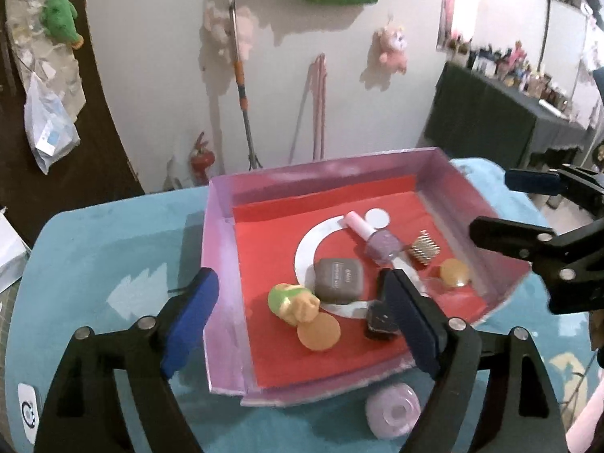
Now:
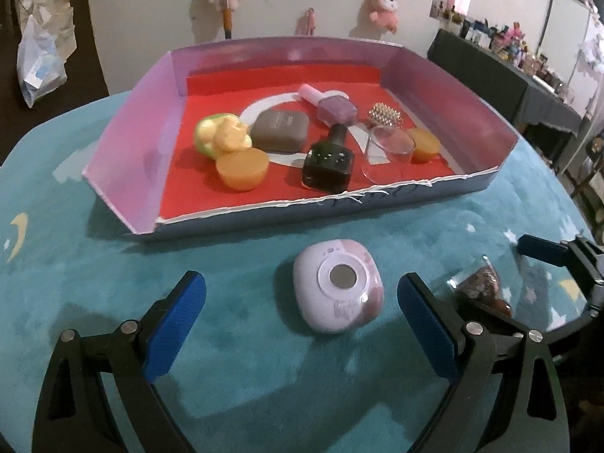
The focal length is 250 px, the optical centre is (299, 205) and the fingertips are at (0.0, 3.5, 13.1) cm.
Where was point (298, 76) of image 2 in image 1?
[341, 197]
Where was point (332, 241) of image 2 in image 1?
[389, 386]
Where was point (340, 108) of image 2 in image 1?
[386, 246]
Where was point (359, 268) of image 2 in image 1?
[408, 406]
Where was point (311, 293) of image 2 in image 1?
[380, 425]
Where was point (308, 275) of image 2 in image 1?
[377, 417]
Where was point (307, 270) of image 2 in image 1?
[376, 414]
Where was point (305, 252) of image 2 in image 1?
[372, 397]
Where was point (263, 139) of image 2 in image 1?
[328, 296]
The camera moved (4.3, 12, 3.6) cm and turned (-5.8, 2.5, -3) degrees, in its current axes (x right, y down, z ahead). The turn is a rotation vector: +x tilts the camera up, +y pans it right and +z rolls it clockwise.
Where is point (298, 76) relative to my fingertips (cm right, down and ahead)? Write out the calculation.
Same point in image 1: (341, 197)
Lens distortion: too large to triangulate
Depth by eye ≈ 28.2 cm
Right of the camera ≈ -0.2 cm
Down from the camera ≈ -16.0 cm
From the fingertips = (right, down, depth) - fingertips = (-0.2, -16.0, 28.2) - (0.0, 3.5, 13.1) = (-0.2, -19.5, 15.1) cm
Would closing now pinch that exact spot? no
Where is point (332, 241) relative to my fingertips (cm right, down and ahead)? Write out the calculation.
Same point in image 1: (389, 386)
Lens distortion: too large to triangulate
Depth by eye ≈ 13.4 cm
Right of the camera = (x - centre x) · depth / focal length = (332 - 299) · 13.4 / 250 = 1.8 cm
Down from the camera = (y - centre y) · depth / focal length = (241 - 205) · 13.4 / 250 = 1.9 cm
From the fingertips = (right, down, depth) - fingertips = (1.8, 1.9, 13.4) - (0.0, 3.5, 13.1) = (1.8, -1.6, 0.3) cm
Would closing now pinch that exact spot? maybe
